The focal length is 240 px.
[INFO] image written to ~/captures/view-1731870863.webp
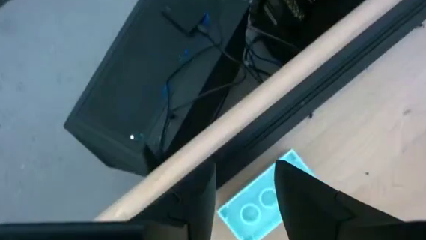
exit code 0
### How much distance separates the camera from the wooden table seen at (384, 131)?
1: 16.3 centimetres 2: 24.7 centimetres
1

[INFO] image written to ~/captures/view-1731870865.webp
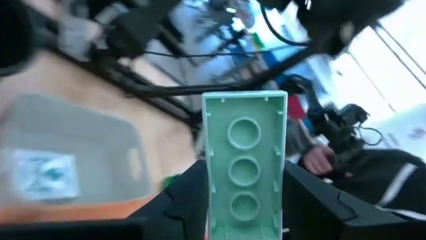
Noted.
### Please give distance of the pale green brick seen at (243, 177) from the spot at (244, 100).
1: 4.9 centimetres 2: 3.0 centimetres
2

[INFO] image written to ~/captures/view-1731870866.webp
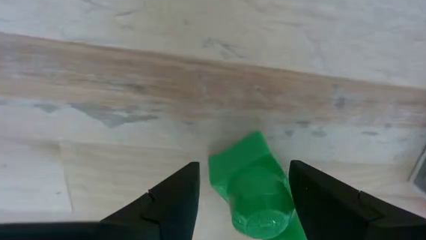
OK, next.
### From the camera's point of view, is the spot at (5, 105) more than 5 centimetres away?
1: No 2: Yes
2

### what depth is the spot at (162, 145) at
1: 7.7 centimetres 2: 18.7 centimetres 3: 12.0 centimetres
3

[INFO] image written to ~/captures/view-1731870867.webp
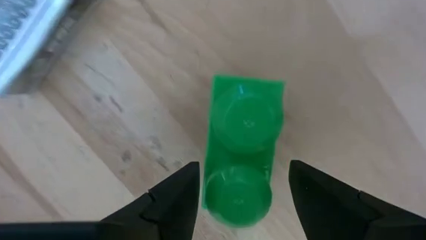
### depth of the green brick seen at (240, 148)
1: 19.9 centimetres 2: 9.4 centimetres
2

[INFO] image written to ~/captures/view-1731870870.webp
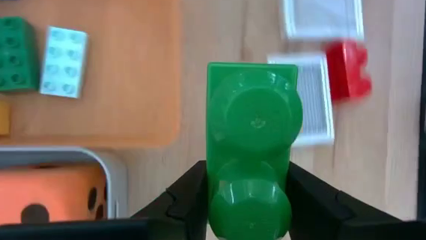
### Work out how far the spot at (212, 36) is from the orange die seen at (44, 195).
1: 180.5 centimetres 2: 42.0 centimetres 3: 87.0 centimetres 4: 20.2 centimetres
4

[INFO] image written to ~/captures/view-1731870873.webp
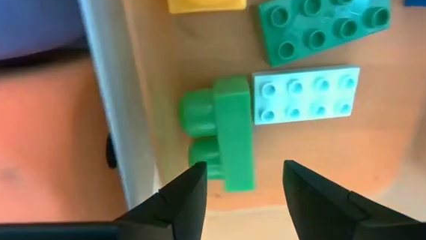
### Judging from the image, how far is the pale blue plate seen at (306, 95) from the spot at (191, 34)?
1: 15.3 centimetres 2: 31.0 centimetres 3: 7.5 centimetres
3

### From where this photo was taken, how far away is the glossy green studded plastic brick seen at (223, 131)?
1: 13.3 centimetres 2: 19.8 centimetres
1

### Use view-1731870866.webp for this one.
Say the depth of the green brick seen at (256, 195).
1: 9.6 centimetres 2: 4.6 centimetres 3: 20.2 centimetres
1

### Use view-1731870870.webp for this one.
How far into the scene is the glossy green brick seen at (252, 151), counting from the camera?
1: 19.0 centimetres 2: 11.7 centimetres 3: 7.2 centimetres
3

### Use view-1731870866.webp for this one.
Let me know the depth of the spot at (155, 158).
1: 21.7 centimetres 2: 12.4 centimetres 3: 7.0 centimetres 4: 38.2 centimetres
2

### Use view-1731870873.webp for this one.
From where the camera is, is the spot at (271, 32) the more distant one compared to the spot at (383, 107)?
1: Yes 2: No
2

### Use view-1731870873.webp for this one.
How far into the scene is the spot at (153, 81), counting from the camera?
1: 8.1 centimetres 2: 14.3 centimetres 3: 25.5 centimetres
2

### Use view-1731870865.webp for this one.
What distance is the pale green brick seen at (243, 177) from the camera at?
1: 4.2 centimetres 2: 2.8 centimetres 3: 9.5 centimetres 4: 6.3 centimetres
3

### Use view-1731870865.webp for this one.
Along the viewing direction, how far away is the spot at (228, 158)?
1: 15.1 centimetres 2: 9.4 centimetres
2

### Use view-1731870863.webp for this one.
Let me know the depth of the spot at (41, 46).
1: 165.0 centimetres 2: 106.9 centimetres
2

